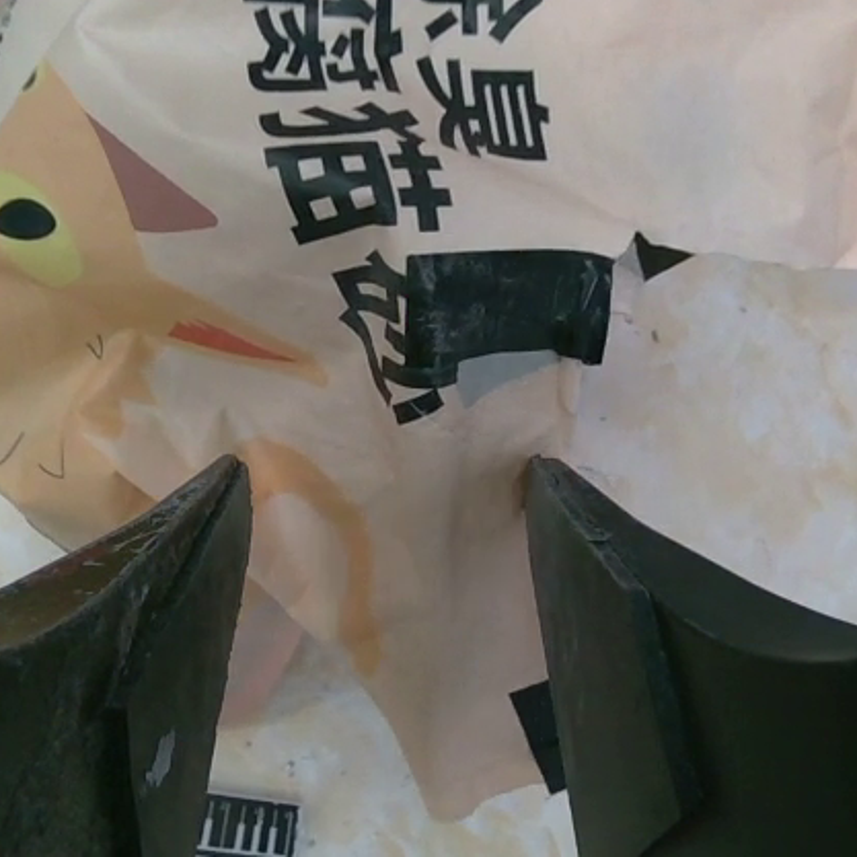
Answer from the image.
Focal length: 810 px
Laterally, the cat-print litter bag at pixel <315, 146> lies away from the gripper tips by twelve millimetres to the left.
Projected onto the approach axis, the distance from the fingertips to the cat-print litter bag at pixel <315, 146> comes to thirty-one millimetres.
